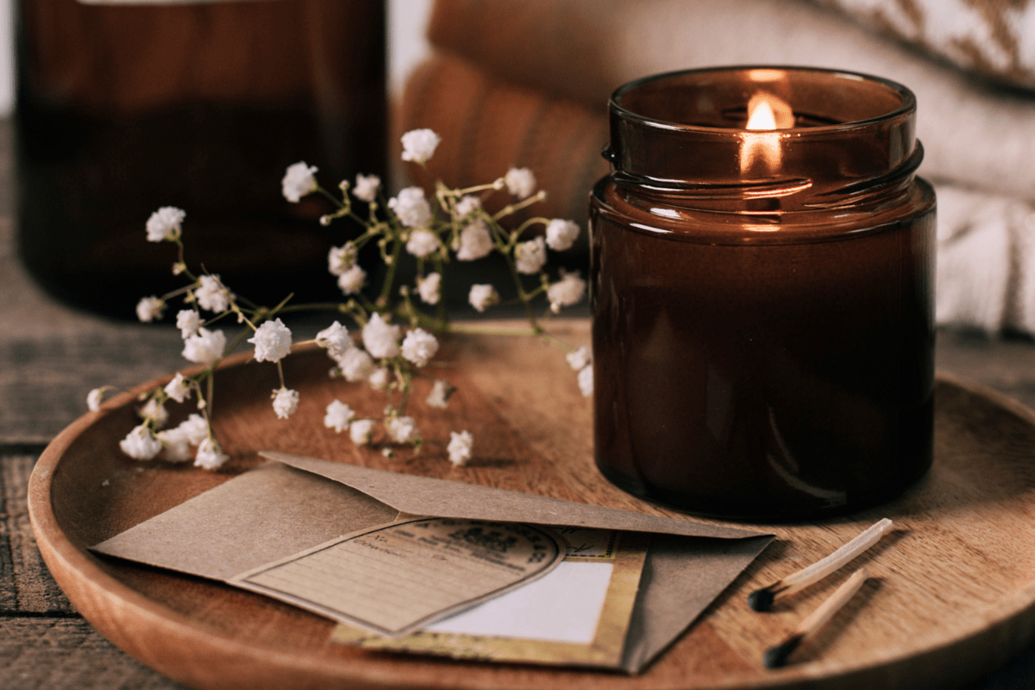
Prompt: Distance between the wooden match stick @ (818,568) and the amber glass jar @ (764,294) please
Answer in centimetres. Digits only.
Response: 5.6

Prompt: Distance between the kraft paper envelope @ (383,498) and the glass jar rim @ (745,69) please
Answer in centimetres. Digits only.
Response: 13.4

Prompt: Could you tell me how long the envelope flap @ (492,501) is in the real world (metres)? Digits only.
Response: 0.104

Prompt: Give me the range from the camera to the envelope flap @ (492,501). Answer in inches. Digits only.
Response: 13.6

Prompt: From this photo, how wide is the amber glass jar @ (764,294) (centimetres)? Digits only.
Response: 7.1

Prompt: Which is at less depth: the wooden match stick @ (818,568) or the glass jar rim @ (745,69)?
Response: wooden match stick

